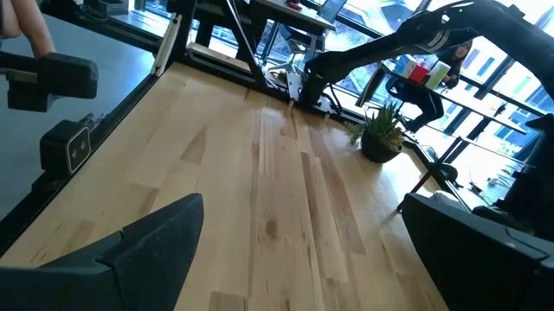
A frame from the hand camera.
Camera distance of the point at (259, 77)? The point at (259, 77) is at a depth of 720 millimetres.
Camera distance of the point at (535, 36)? The point at (535, 36) is at a depth of 378 millimetres.
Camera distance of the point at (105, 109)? The point at (105, 109) is at a depth of 444 millimetres.
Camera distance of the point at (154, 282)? The point at (154, 282) is at a depth of 73 millimetres.
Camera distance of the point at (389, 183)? The point at (389, 183) is at a depth of 632 millimetres.
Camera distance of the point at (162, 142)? The point at (162, 142) is at a depth of 438 millimetres.
